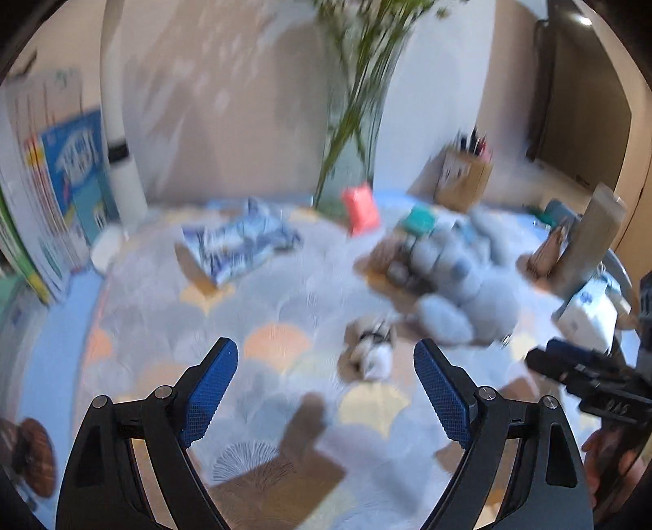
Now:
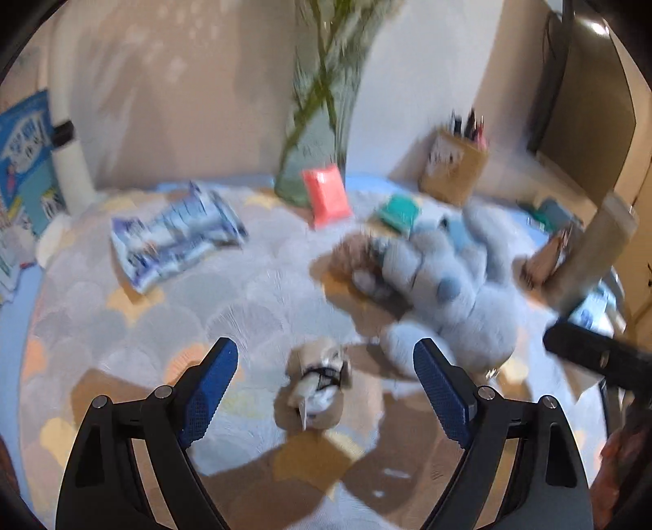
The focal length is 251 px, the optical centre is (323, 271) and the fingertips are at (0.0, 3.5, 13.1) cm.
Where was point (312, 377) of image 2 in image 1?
[367, 339]
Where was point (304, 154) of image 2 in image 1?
[339, 176]
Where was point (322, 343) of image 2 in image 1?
[372, 315]
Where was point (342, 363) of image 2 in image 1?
[389, 328]
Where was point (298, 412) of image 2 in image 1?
[358, 366]
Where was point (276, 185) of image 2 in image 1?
[316, 202]
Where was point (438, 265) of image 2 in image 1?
[451, 254]
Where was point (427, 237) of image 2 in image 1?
[442, 235]
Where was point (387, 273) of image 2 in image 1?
[415, 263]
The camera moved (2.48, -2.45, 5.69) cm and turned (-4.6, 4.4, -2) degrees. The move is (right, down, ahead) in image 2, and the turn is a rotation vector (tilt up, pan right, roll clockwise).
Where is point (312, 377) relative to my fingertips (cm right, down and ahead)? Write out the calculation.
In image 1: (367, 339)
Lens distortion: small
Corrected for the turn = (367, 339) rotated by (4.6, -4.4, 2) degrees = (345, 318)
Parallax in y = 318 − 377 = -59 px
Pixels from centre = 318 − 271 = 47 px
Depth = (focal length × move down − pixels from centre × move ahead) / parallax = (251 × (-2.45) − 47 × 5.69) / (-59) = (-614.95 − 267.43) / (-59) = -882.38 / (-59) = 15.0 cm
Right of the camera ≈ -0.8 cm
Down from the camera ≈ 6.7 cm
From the fingertips = (right, down, depth) − fingertips = (-0.8, 6.7, 15.0) − (0.0, 3.5, 13.1) = (-0.8, 3.2, 1.9) cm
Would closing now pinch that exact spot? no
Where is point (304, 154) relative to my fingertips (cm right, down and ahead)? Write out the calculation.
In image 1: (339, 176)
Lens distortion: too large to triangulate
Depth by eye ≈ 28.0 cm
Right of the camera ≈ -2.3 cm
Down from the camera ≈ -14.2 cm
From the fingertips = (right, down, depth) − fingertips = (-2.3, -14.2, 28.0) − (0.0, 3.5, 13.1) = (-2.3, -17.7, 14.9) cm
Would closing now pinch that exact spot? no
